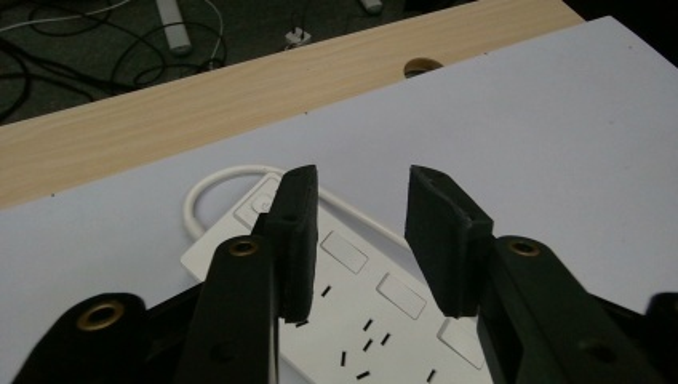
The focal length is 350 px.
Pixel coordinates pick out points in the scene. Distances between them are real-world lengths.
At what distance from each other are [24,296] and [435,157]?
0.981ft

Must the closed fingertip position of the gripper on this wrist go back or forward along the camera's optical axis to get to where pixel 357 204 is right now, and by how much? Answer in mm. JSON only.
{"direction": "forward", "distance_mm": 145}

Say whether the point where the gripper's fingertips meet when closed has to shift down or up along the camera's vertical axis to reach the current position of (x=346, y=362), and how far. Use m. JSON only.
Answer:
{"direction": "down", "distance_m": 0.089}

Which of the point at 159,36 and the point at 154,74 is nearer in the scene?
the point at 154,74

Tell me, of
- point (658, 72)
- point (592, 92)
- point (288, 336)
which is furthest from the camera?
point (658, 72)

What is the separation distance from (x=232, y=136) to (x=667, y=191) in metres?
0.37

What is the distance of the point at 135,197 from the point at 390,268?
0.624ft

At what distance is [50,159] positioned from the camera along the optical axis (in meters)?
0.28

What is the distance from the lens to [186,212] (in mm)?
240

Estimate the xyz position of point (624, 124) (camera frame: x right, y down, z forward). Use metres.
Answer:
(0.268, -0.063, 0.320)

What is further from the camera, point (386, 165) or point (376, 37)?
point (376, 37)

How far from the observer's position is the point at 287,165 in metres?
0.27

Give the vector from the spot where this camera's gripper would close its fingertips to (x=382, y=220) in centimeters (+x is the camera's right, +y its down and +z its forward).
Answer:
(2.2, 1.4, 13.8)

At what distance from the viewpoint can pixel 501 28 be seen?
0.41 m

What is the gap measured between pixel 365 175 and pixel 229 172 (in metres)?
0.10

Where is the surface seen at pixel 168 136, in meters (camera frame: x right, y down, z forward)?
(-0.148, -0.048, 0.302)

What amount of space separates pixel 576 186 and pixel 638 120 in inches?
4.63

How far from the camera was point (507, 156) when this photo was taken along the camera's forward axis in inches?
11.35

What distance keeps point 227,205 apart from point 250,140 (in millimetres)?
60

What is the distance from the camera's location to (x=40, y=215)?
0.789ft

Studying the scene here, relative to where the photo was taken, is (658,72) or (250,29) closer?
(658,72)

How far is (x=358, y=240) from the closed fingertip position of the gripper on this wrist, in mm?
115

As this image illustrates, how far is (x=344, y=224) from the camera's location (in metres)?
0.23

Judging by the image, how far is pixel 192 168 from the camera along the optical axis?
0.27 metres

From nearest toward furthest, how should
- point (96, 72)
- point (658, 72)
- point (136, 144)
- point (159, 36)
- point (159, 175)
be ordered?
1. point (159, 175)
2. point (136, 144)
3. point (658, 72)
4. point (96, 72)
5. point (159, 36)

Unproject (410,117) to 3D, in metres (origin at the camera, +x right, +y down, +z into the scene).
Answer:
(0.063, -0.064, 0.300)

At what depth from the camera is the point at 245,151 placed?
27.7 cm
